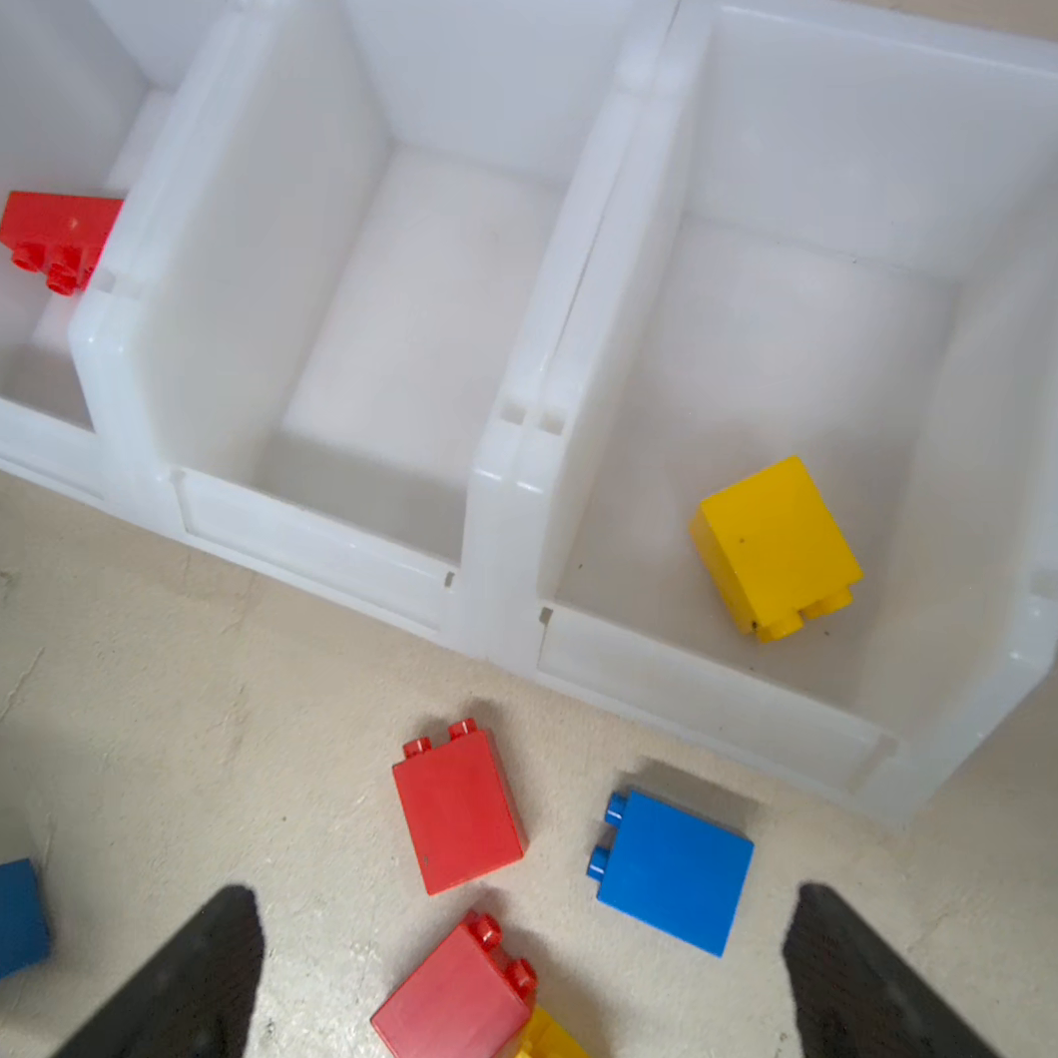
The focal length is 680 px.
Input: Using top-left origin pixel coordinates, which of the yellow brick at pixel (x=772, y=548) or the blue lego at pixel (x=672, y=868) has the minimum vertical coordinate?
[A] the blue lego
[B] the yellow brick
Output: B
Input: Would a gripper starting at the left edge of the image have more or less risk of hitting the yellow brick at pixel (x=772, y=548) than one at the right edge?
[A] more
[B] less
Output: B
